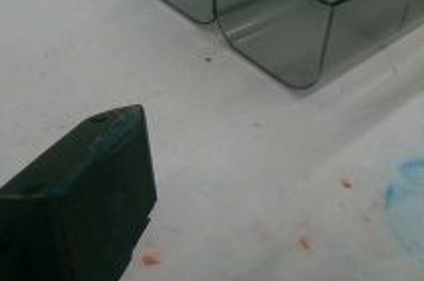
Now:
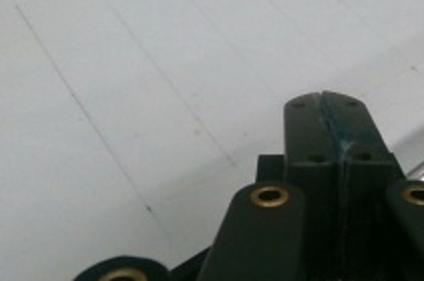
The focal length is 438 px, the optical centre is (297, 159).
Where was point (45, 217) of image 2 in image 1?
out of view
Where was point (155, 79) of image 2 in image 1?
out of view
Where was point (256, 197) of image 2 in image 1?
on the gripper
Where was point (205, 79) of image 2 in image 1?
out of view
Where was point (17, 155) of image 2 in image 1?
out of view
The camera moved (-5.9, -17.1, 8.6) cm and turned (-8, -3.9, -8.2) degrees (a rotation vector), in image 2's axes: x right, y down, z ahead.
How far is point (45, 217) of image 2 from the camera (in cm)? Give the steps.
Same point in image 1: out of view, so can't triangulate
Estimated depth ~ 12.7 cm
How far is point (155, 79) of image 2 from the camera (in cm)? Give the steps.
Same point in image 1: out of view, so can't triangulate
Estimated depth ~ 16.0 cm
